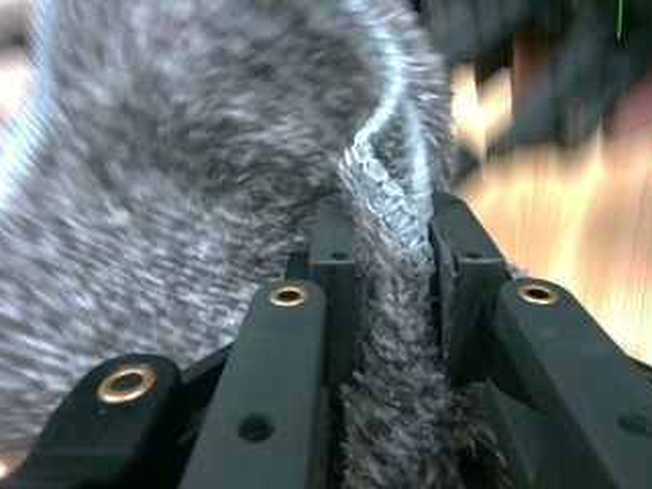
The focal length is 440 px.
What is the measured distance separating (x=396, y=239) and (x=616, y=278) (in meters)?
0.249

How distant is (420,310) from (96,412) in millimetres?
56

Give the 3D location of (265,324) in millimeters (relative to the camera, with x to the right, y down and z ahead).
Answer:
(-9, 12, 68)

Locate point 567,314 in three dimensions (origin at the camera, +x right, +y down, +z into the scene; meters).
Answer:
(0.038, 0.011, 0.067)

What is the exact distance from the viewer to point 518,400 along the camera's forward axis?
0.069m

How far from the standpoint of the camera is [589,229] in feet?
0.969

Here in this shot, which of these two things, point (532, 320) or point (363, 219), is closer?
point (532, 320)

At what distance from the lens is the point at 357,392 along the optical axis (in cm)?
9.2

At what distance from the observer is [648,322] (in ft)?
0.796

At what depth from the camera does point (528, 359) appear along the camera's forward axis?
0.061 metres

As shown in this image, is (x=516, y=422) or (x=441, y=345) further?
(x=441, y=345)

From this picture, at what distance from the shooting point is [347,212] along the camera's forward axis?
9.8 cm

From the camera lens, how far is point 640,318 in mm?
246

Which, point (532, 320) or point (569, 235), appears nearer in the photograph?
point (532, 320)

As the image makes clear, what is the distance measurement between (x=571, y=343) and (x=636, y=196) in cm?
31.8

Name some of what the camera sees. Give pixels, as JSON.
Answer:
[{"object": "grey garment", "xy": [182, 172]}]

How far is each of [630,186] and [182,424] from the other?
0.360 meters

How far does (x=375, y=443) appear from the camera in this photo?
0.300 feet
